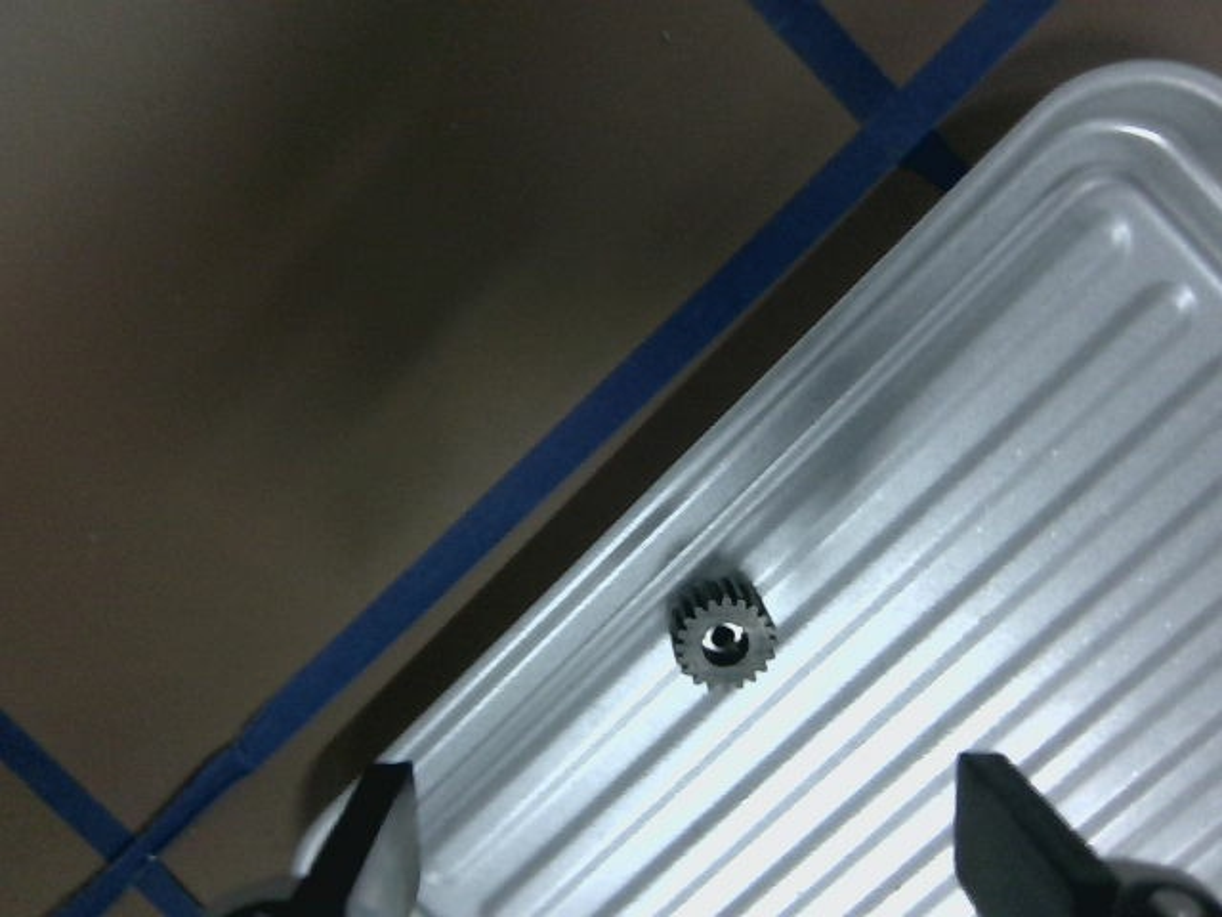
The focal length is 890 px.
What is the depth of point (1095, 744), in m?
0.193
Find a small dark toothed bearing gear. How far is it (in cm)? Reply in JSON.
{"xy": [722, 631], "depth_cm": 19.1}
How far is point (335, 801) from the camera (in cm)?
20.7
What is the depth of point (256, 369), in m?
0.193
